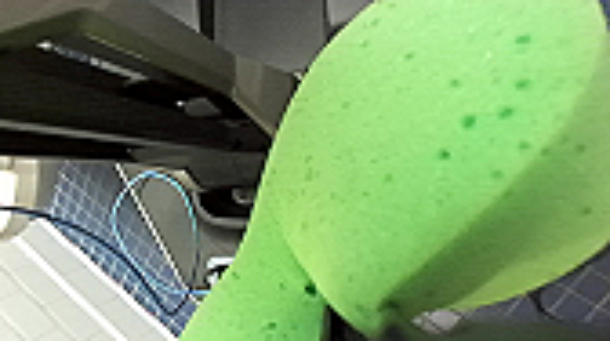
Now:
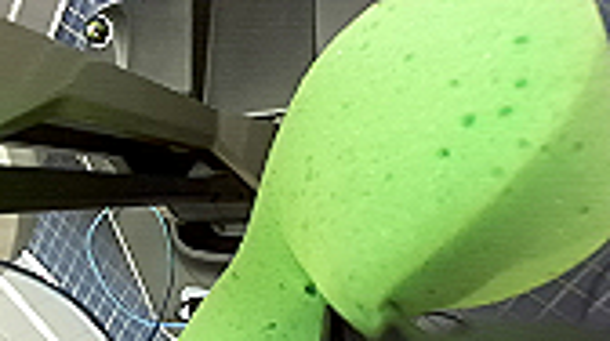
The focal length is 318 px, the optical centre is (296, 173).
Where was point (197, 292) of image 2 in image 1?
[223, 259]
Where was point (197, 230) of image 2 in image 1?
[219, 198]
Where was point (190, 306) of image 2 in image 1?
[218, 273]
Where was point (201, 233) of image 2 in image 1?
[223, 201]
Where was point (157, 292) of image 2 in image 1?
[184, 261]
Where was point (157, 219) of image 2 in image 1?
[178, 191]
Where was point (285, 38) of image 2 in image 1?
out of view
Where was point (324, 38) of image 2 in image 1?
out of view
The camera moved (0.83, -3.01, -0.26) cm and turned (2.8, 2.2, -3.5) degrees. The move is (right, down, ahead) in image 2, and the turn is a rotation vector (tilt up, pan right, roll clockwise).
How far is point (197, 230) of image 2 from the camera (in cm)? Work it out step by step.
In image 1: (219, 198)
Lens distortion: small
Without the rotation = (219, 198) rotated by (-2.8, -2.2, 3.5) degrees = (204, 209)
Parallax in y = 209 - 230 = -21 px
Pixels from centre = 209 - 173 = 36 px
Depth = (focal length * move down - pixels from centre * move ahead) / parallax = (318 * (-3.01) - 36 * (-0.26)) / (-21) = (-957.18 - (-9.36)) / (-21) = -947.82 / (-21) = 45.1 cm
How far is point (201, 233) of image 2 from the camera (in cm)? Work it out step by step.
In image 1: (223, 201)
Lens distortion: small
Without the rotation = (223, 201) rotated by (-2.8, -2.2, 3.5) degrees = (208, 212)
Parallax in y = 212 - 233 = -21 px
Pixels from centre = 212 - 173 = 39 px
Depth = (focal length * move down - pixels from centre * move ahead) / parallax = (318 * (-3.01) - 39 * (-0.26)) / (-21) = (-957.18 - (-10.14)) / (-21) = -947.04 / (-21) = 45.1 cm
